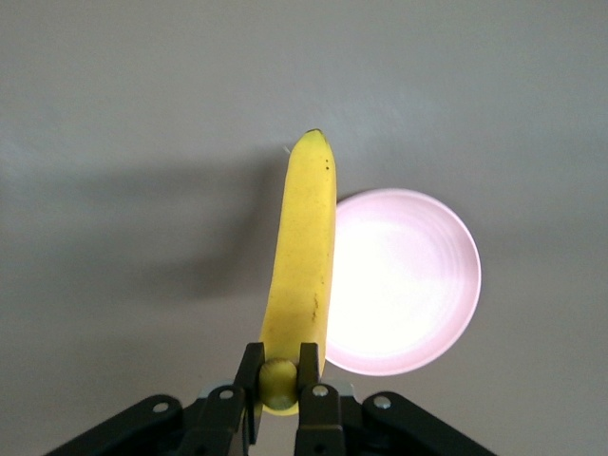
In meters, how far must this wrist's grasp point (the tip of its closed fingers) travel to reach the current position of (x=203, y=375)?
0.27

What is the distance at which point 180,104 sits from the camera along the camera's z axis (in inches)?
13.42

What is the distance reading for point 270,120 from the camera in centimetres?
35.0

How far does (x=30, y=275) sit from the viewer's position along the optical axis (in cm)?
36.3

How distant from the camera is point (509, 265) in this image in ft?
1.30

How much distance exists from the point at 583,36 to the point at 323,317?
38.8 cm

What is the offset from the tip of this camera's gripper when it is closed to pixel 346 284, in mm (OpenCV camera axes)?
(52, -3, 214)

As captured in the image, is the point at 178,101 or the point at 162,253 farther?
the point at 162,253

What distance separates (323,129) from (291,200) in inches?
6.40

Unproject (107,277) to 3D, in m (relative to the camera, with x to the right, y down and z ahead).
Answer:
(-0.200, 0.049, 0.369)

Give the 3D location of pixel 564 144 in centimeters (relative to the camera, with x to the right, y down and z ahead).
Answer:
(26.6, -8.7, 37.5)

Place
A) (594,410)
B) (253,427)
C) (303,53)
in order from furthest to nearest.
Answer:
(594,410)
(303,53)
(253,427)

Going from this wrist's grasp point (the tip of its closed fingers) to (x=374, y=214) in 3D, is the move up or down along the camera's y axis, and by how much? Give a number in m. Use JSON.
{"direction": "up", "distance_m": 0.075}

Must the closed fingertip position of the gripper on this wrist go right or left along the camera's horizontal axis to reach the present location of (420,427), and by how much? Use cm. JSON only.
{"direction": "right", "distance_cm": 4.1}

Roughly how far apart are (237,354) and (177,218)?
0.523 ft

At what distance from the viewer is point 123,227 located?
0.36m

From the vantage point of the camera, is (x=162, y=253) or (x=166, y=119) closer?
(x=166, y=119)

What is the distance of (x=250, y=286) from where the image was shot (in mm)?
381

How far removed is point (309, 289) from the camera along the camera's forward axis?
0.608 feet

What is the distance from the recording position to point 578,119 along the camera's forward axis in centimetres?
37.1

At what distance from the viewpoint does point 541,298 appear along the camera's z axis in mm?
408

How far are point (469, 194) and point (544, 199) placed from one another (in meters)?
0.08

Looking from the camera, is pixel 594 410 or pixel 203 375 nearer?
pixel 203 375

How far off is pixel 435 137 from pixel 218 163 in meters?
0.21

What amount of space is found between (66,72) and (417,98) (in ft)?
1.07

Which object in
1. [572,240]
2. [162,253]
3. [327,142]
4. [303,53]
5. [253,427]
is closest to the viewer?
[253,427]

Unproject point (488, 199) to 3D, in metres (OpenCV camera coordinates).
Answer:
(0.190, -0.031, 0.381)
